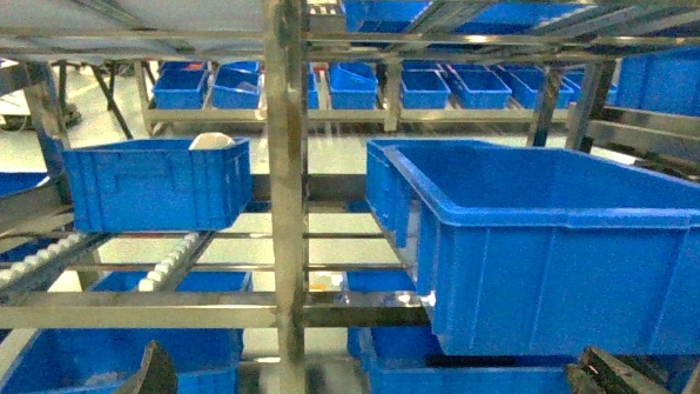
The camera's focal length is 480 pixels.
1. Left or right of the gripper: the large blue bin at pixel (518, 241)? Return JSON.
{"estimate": "right"}
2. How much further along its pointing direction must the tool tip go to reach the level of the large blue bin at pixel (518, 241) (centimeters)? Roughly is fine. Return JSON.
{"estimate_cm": 34}
